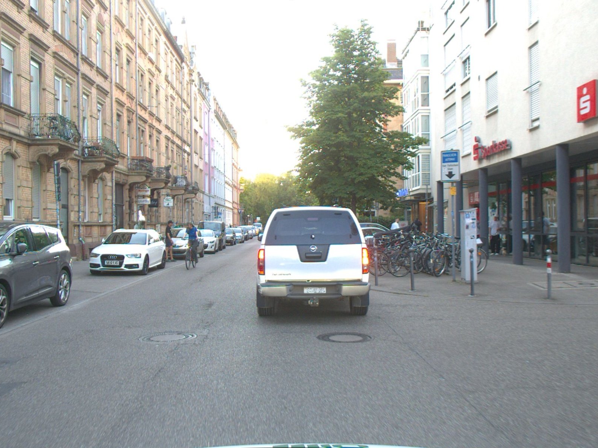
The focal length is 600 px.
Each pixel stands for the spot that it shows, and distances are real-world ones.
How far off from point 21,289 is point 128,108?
26587mm

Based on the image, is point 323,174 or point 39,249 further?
point 323,174

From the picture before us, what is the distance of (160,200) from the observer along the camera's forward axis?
146ft

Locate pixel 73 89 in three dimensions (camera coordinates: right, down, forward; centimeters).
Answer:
(-989, -565, 2629)

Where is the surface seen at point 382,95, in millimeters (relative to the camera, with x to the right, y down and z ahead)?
(4590, -6739, 33196)

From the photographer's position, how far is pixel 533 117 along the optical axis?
17.5 metres

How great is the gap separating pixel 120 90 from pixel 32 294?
81.8 feet

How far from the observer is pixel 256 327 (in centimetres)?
923

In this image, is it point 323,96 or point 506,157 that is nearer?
point 506,157

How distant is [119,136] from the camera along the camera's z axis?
34.0m

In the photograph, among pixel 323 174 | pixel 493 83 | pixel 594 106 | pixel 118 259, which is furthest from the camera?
pixel 323 174

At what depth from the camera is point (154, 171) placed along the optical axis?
4221 cm

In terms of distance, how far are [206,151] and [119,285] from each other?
54796mm

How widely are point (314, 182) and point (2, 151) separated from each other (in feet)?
67.0

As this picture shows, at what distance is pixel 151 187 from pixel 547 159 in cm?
2785

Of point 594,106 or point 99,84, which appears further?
point 99,84

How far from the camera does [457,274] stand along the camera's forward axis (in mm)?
17086

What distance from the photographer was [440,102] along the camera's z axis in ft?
90.6

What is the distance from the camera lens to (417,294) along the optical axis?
43.8 feet

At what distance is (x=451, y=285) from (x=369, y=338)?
6.83 meters

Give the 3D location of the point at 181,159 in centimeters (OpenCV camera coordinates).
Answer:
(-1045, -548, 5344)

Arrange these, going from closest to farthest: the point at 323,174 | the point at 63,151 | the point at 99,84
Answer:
the point at 63,151 < the point at 99,84 < the point at 323,174

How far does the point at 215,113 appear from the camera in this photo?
77.0m
